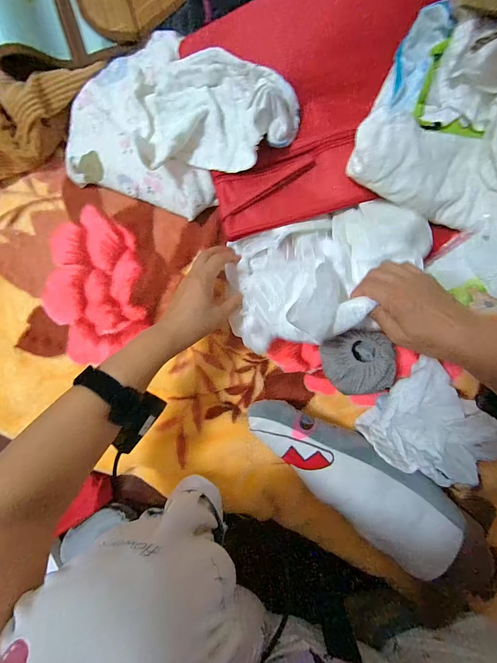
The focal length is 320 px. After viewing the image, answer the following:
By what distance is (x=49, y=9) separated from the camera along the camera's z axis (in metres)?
0.43

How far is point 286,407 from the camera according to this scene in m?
0.41

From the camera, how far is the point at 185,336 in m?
0.36

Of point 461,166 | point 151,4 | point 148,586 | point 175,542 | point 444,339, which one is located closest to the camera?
point 148,586

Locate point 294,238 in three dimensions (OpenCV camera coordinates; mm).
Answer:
(61, -123, 429)

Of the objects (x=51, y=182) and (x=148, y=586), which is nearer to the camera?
(x=148, y=586)

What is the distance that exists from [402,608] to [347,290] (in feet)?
1.33

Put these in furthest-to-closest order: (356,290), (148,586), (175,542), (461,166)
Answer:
1. (461,166)
2. (356,290)
3. (175,542)
4. (148,586)

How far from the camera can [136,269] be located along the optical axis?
1.577 ft

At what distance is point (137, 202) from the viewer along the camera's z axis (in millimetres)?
465

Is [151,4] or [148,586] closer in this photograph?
[148,586]

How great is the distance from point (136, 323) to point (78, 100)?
0.32m

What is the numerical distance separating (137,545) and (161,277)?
351 mm

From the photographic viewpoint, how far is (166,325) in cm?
35.1

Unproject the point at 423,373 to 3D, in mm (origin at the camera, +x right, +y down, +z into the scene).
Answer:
(212, 51, 395)

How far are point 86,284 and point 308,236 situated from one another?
33.8 cm

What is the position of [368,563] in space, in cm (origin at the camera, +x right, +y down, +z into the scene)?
(16.2, 31.4, 43.9)

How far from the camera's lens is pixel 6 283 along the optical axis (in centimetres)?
51.9

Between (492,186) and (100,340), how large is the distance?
0.57 metres

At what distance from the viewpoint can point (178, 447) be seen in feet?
1.49

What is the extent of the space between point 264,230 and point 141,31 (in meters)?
0.32

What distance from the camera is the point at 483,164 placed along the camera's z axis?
381 millimetres

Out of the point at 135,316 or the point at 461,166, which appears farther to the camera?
the point at 135,316
